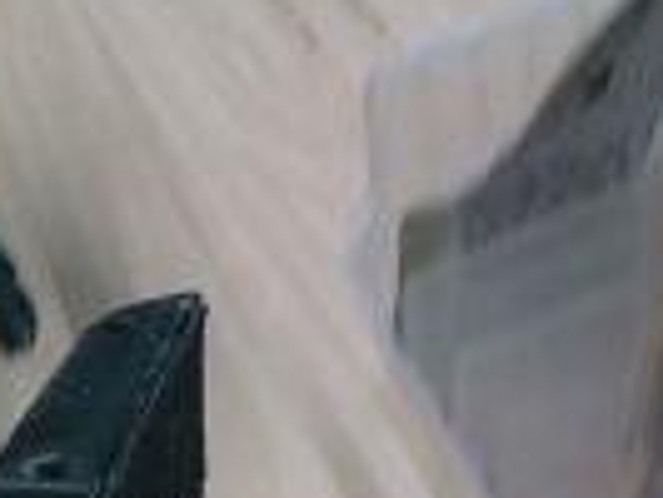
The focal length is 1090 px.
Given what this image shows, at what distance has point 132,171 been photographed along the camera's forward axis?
385 mm

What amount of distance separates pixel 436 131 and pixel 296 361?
0.276ft

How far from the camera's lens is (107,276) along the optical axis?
354mm

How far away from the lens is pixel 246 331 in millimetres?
331

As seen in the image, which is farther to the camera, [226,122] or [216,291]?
[226,122]

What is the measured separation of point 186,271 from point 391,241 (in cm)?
8.7

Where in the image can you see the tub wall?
[515, 445]

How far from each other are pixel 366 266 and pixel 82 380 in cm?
20.8

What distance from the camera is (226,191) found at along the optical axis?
37.1 cm

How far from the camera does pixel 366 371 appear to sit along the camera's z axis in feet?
1.034

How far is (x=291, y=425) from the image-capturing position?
30.7cm

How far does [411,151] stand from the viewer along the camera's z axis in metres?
0.280

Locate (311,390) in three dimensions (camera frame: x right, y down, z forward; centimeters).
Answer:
(-0.6, 4.1, 31.3)

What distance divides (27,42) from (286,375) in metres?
0.204

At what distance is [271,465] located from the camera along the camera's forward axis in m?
0.299

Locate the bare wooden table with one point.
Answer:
[291, 196]

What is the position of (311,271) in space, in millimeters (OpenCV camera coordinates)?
(-6, 7, 342)
